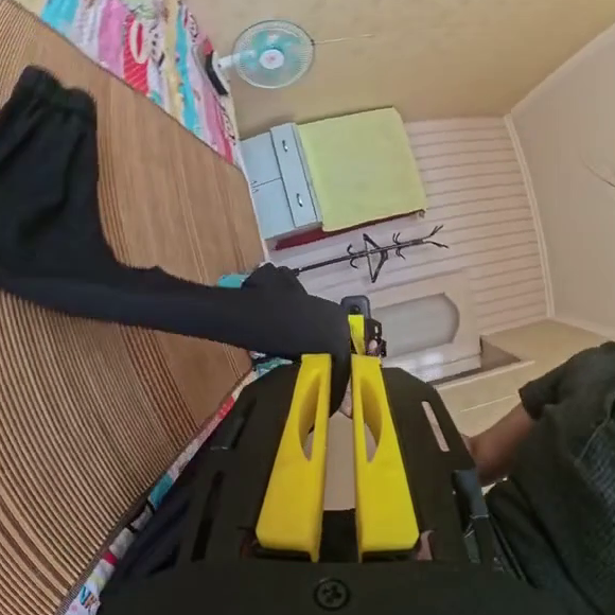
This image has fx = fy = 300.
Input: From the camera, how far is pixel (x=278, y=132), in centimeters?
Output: It's 226.1 cm away.
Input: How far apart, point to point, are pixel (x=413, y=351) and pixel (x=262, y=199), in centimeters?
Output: 201.1 cm or so.
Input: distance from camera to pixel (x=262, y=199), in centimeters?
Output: I'd say 229.5 cm.
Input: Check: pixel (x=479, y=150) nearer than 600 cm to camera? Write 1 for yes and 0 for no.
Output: 1
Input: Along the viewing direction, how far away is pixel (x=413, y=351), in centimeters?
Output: 287.5 cm from the camera.
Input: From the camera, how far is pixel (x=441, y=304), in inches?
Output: Somewhere near 110.4 in.
